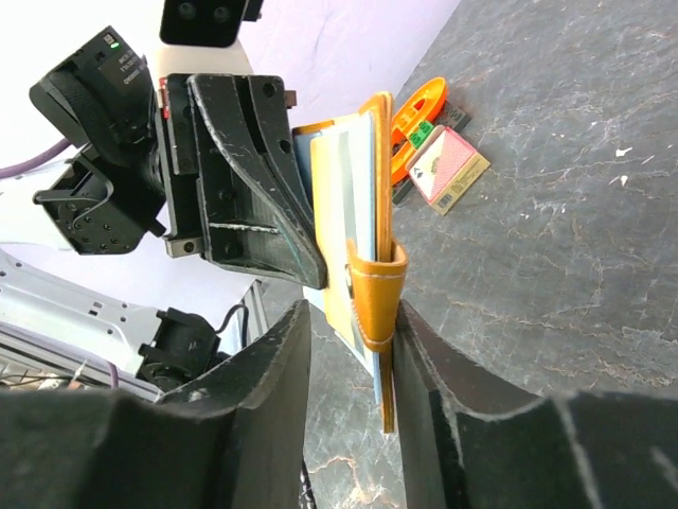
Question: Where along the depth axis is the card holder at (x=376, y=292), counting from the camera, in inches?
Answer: Depth: 5.2 in.

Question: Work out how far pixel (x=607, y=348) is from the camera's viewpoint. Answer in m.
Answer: I'd say 0.237 m.

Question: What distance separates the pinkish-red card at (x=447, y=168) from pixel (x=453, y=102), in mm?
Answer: I'd say 157 mm.

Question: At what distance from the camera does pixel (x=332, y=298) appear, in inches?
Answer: Around 8.0 in.

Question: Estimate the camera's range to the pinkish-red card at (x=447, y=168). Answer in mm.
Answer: Roughly 439 mm from the viewpoint.

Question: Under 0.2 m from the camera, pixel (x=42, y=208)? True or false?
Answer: false

